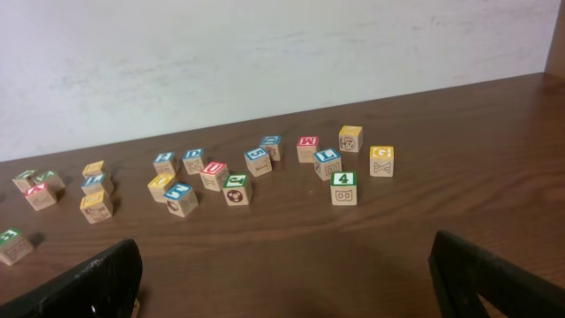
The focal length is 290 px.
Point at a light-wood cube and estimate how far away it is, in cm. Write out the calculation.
Position in the image: (381, 168)
Edges: (381, 146), (381, 176)
Size in the image = 176 - 146 = 30 px
Actual size ≈ 4.0 cm
Depth = focal length × actual size / size in the image = 290 × 4.0 / 30 = 38.7 cm
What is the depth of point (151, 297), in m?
0.285
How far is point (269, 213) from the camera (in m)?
0.361
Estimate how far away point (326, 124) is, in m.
0.547
